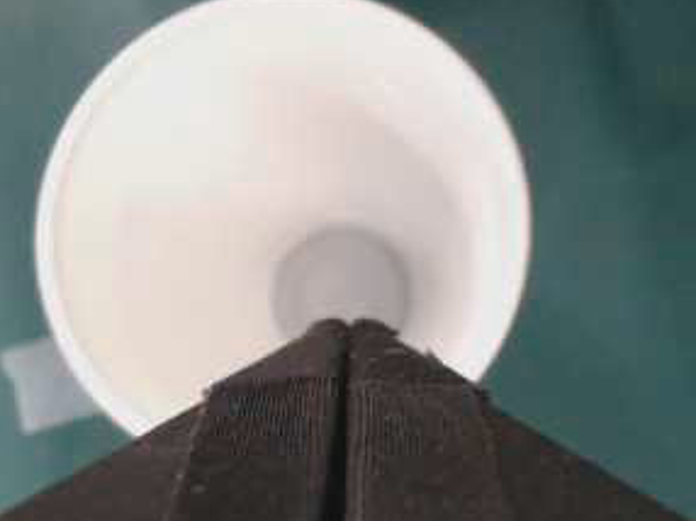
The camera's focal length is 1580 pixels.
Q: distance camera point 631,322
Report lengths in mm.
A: Looks like 310 mm.
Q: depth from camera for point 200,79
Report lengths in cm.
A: Roughly 26 cm from the viewpoint.
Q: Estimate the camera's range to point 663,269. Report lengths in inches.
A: The camera is 12 in from point 663,269.
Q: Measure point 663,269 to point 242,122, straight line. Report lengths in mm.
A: Roughly 91 mm in a straight line.
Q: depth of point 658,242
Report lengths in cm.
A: 31 cm.
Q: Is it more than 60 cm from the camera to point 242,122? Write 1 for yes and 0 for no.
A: 0
